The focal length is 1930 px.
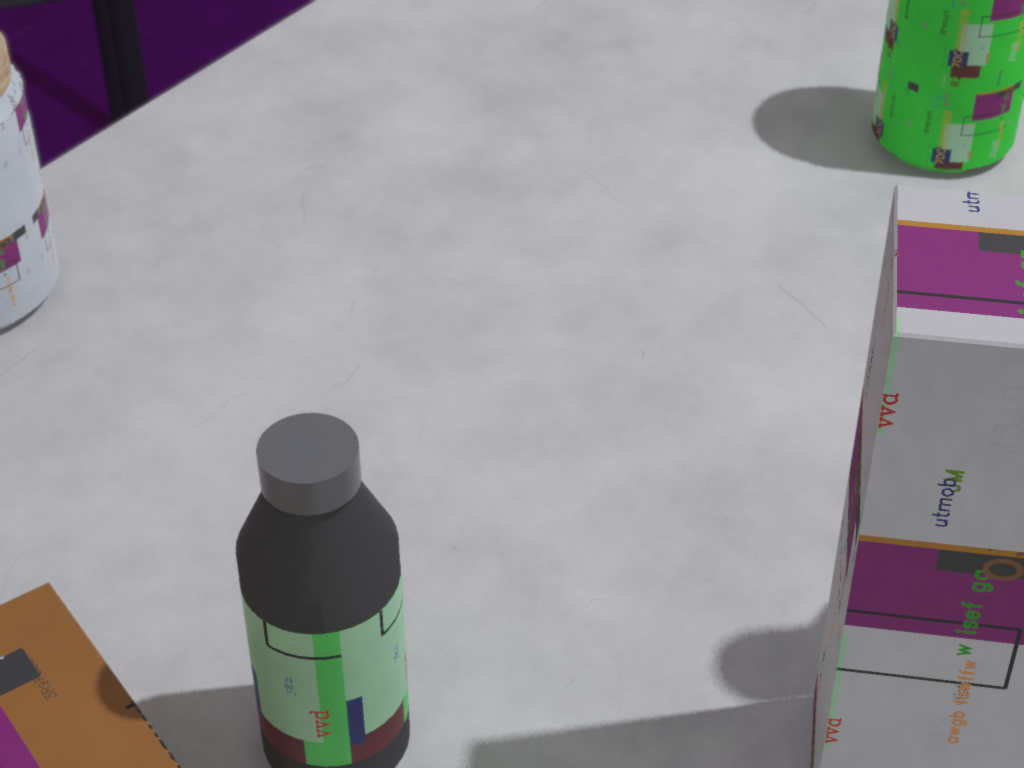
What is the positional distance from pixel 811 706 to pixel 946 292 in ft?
0.72

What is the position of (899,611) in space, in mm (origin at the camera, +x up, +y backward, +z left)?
(-63, -537, -108)

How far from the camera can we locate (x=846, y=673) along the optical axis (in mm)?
557

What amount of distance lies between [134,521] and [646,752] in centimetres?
21.6

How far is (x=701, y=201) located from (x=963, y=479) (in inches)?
15.43

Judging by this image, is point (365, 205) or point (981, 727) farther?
point (365, 205)

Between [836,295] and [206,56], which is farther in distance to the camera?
[206,56]

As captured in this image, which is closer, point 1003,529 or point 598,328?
point 1003,529

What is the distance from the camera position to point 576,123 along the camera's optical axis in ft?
3.03

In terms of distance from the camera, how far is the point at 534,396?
0.78m

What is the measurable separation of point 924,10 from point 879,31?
0.15 m

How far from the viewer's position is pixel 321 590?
1.870 ft

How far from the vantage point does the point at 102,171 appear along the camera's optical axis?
895mm

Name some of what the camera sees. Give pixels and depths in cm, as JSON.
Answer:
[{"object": "bottle", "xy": [323, 603], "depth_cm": 57.1}]

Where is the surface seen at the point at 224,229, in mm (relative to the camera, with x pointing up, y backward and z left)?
(69, -861, 128)

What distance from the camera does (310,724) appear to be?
609mm

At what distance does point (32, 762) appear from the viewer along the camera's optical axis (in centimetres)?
59.5

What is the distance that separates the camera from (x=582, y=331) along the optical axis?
2.651 ft
